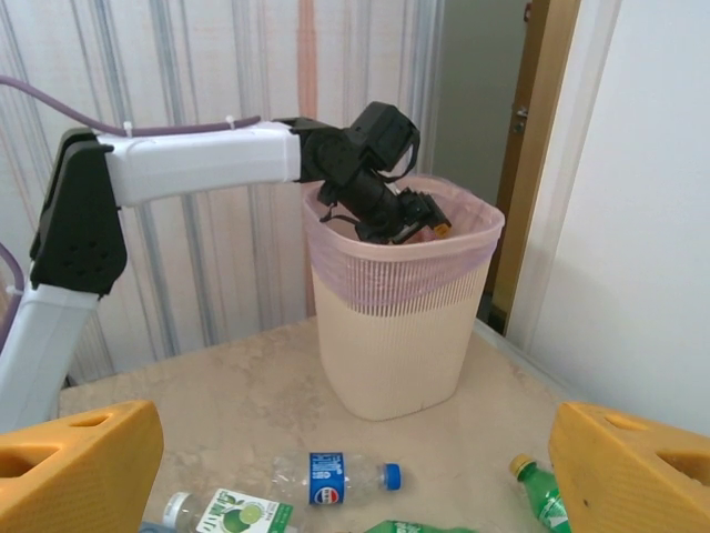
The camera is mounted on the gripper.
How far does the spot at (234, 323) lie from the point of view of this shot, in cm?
Approximately 89.0 cm.
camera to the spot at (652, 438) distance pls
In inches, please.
Somewhere near 2.9 in.
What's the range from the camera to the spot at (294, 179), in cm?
Looks like 46.7 cm.
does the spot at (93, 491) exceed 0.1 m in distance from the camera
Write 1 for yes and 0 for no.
0
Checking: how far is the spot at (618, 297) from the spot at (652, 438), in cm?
That's roughly 72.3 cm.
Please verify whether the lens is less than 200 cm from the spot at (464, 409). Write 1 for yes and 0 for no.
1
